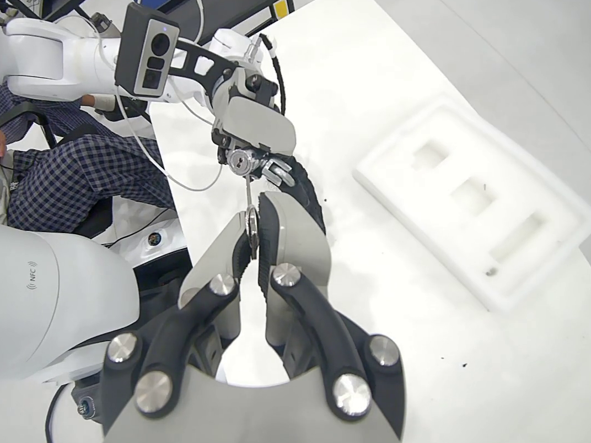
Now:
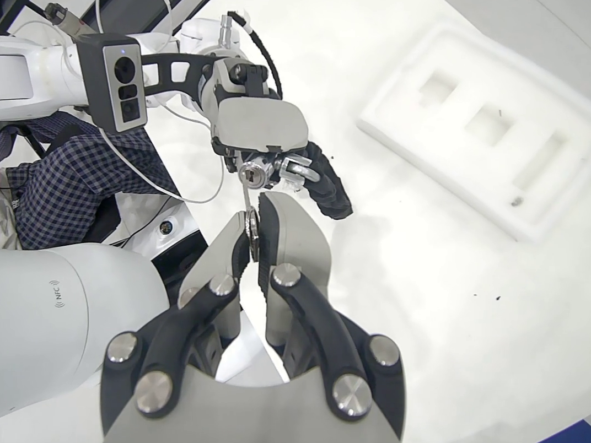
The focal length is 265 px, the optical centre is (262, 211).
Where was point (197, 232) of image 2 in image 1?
[184, 249]
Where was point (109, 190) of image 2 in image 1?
[109, 191]
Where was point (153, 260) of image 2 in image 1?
[135, 269]
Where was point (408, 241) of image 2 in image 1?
[384, 292]
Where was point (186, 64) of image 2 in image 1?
moved
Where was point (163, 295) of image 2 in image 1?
[136, 306]
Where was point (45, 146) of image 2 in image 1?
[58, 138]
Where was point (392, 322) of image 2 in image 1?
hidden
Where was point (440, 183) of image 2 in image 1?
[422, 242]
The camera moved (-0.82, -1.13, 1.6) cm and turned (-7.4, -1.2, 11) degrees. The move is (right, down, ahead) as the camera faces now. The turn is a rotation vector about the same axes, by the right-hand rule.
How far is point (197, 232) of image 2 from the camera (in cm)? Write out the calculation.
Same point in image 1: (184, 249)
Lens distortion: small
Corrected for the turn = (184, 249) rotated by (7.4, 1.2, -11) degrees = (196, 228)
Shift in y = 228 - 232 = -4 px, too small to triangulate
Estimated depth ≈ 85.3 cm
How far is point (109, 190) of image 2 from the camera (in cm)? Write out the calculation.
Same point in image 1: (109, 191)
Lens distortion: small
Corrected for the turn = (109, 191) rotated by (7.4, 1.2, -11) degrees = (110, 186)
Shift in y = 186 - 190 = -4 px, too small to triangulate
Estimated depth ≈ 79.8 cm
